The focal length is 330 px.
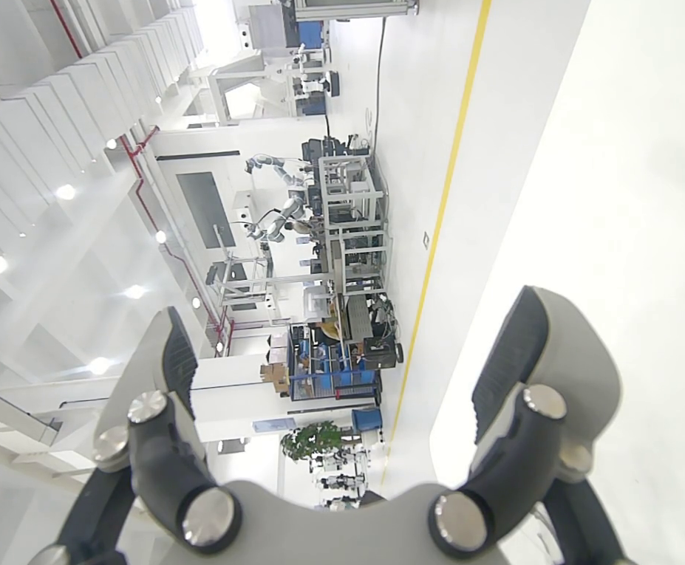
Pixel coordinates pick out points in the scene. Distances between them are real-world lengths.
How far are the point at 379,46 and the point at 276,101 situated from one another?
337.2 cm

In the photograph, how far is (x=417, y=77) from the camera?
2638 mm

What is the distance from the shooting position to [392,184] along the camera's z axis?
3793 mm

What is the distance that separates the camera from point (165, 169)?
663.5cm

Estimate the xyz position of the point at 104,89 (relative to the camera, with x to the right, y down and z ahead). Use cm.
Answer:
(-329.5, -266.4, 453.1)

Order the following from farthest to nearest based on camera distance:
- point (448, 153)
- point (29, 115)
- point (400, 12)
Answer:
point (29, 115) > point (400, 12) > point (448, 153)

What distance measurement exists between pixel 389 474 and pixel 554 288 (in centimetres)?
573.0

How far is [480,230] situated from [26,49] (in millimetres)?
6034

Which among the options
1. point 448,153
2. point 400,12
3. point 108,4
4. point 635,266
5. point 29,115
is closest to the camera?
point 635,266

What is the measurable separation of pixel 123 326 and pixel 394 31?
6122 mm

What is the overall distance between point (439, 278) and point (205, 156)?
5.83 metres

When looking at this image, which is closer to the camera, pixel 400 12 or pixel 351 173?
pixel 400 12

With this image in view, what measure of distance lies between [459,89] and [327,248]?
8.810 ft

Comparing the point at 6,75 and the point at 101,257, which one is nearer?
the point at 6,75

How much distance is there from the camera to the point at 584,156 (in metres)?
0.28

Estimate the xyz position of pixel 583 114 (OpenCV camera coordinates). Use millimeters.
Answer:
(202, -141, 281)

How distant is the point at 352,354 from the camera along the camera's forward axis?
485.6 centimetres

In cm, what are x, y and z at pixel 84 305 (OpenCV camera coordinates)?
(-414.0, 37.2, 520.0)

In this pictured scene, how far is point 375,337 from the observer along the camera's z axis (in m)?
4.45

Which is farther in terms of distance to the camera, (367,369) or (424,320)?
(367,369)

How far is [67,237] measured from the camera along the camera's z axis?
4427 millimetres

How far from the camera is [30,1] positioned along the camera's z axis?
4.21 meters

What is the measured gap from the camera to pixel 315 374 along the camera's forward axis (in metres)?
5.41
